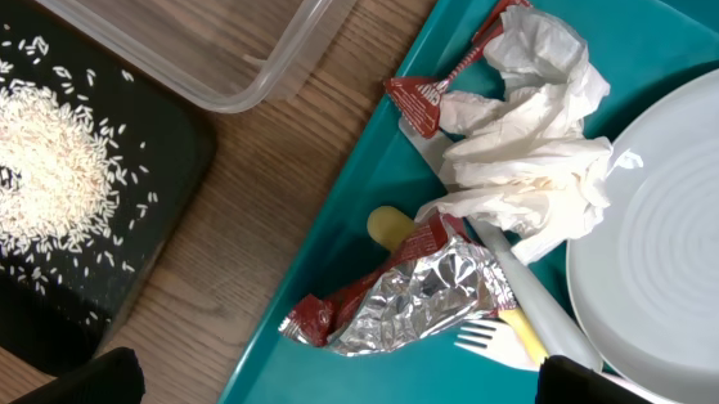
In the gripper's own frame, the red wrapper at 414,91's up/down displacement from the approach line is 4.0 cm up.
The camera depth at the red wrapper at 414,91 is 20.7 cm.
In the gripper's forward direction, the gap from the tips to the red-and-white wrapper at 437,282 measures 8.4 cm.
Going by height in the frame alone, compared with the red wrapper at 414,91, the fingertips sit lower.
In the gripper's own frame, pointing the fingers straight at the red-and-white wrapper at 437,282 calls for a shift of 4.3 cm right and 3.3 cm down.
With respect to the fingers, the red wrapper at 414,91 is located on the right.
